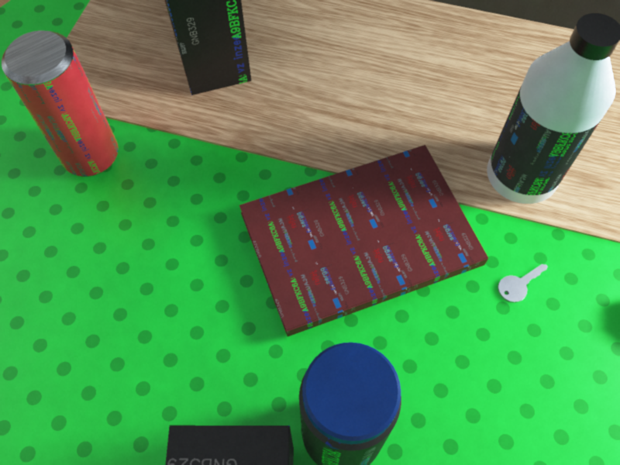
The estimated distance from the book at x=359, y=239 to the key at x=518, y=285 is 136 mm.
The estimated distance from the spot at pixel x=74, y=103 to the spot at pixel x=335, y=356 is 295 mm.
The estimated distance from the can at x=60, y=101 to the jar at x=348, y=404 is 320 mm.
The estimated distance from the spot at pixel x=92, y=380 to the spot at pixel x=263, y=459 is 180 mm.
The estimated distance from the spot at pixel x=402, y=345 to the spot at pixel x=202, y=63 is 311 mm.
